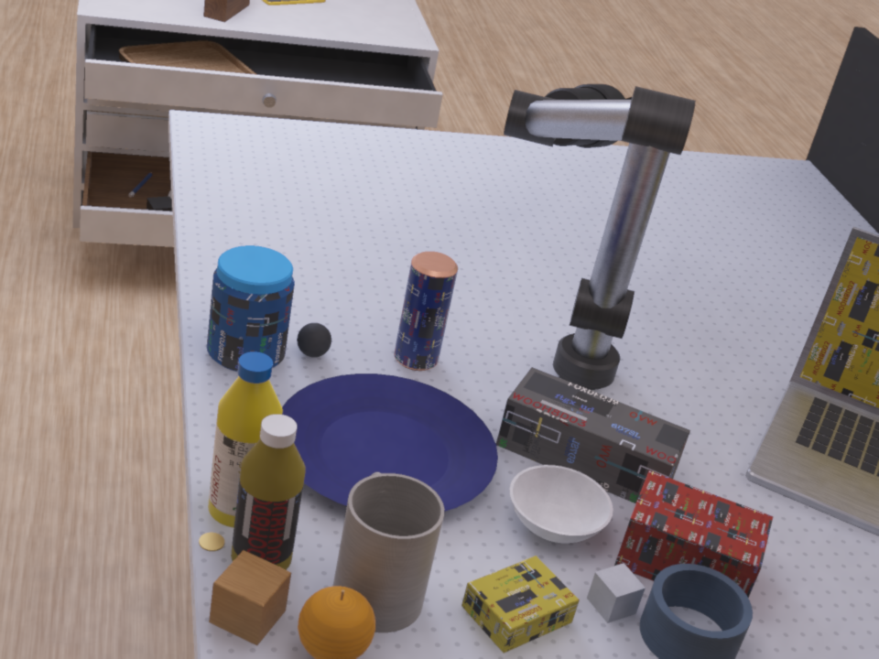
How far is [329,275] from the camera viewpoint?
1602 mm

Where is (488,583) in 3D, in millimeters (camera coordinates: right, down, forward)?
(44, 229, 1144)

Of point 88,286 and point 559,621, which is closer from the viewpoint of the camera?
point 559,621

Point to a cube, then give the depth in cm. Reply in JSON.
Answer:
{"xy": [249, 598], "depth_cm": 105.4}

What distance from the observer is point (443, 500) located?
4.119ft

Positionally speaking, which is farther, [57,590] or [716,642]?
[57,590]

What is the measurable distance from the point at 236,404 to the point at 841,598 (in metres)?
0.627

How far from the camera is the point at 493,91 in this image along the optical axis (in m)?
3.860

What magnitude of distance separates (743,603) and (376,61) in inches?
75.17

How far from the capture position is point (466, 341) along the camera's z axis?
5.021 feet

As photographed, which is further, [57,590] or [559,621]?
[57,590]

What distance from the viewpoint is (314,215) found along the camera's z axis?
1728 mm

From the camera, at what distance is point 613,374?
1491 millimetres

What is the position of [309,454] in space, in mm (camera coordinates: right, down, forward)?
(-132, 127, 1286)

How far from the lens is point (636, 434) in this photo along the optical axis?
132.1 centimetres

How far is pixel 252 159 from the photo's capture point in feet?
6.023

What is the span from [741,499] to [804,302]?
494mm

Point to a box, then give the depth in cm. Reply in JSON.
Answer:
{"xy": [519, 603], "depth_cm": 113.0}

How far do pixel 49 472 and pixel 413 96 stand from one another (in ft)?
3.338
